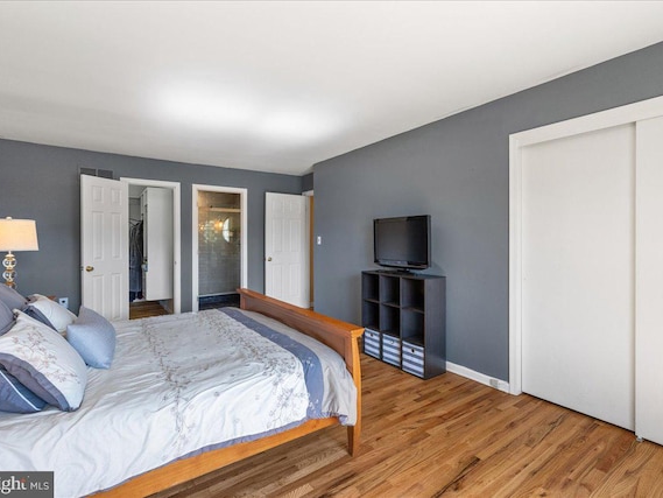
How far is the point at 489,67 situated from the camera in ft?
7.45

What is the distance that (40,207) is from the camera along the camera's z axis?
4204 millimetres

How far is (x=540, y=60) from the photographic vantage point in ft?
7.12

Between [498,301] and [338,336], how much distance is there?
1.55 metres

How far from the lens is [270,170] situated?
5.69 meters

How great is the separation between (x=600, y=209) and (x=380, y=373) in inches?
87.0

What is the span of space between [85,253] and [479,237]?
14.2 ft

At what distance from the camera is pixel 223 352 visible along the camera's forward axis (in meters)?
2.02

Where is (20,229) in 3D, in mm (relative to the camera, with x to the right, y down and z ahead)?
(-2533, -161, 2905)

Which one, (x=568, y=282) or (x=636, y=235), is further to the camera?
(x=568, y=282)

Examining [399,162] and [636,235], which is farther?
[399,162]

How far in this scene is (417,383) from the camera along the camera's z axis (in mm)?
2961

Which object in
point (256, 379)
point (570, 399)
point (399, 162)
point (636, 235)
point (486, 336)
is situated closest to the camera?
point (256, 379)

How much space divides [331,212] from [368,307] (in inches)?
66.1

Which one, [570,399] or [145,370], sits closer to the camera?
[145,370]

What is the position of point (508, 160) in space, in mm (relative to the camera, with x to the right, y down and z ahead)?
(1440, -717, 2708)

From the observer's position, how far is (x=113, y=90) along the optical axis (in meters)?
2.68

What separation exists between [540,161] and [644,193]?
0.74 m

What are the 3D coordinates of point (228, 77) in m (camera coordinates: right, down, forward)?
(-0.72, -1.22, 2.47)

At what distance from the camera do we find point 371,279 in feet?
12.3

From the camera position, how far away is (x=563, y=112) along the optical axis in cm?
239

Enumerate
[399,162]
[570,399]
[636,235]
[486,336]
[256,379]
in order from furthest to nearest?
[399,162]
[486,336]
[570,399]
[636,235]
[256,379]

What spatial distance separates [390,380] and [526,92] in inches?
103
